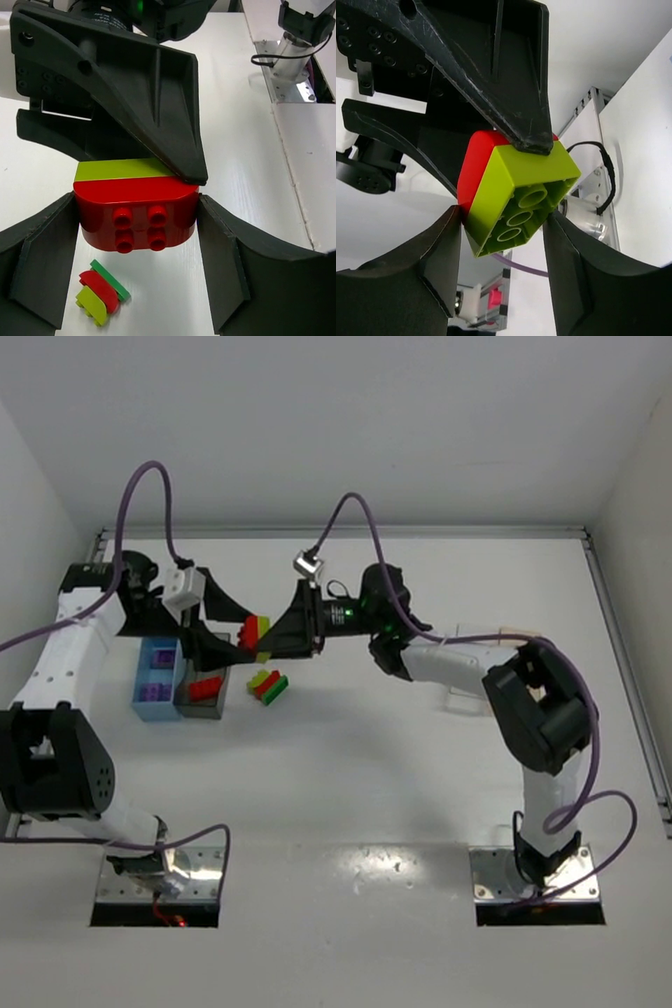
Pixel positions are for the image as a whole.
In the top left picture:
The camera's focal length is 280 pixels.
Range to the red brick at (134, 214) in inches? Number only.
4.9
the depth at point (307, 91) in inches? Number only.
22.8
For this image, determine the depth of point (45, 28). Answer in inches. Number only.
5.2
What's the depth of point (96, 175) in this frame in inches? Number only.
5.4
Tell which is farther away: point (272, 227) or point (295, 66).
point (295, 66)
